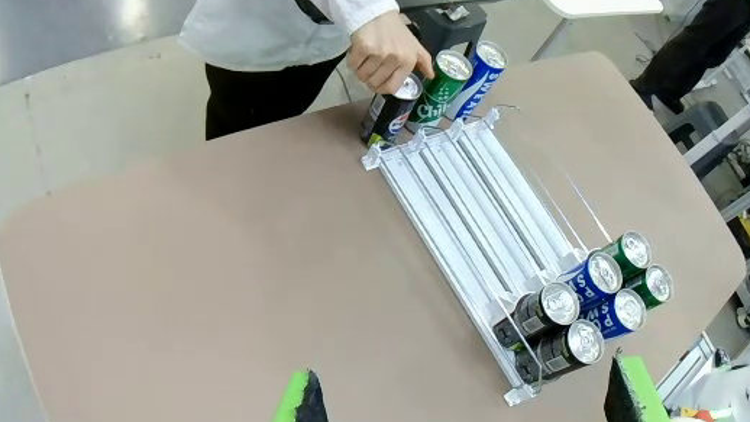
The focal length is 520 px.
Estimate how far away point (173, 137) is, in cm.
151.9
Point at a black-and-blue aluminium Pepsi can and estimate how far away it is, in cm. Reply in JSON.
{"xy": [595, 279], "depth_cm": 59.0}
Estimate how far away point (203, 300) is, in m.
0.539
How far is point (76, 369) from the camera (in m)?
0.447
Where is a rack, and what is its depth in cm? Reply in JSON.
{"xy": [500, 237], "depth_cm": 73.4}
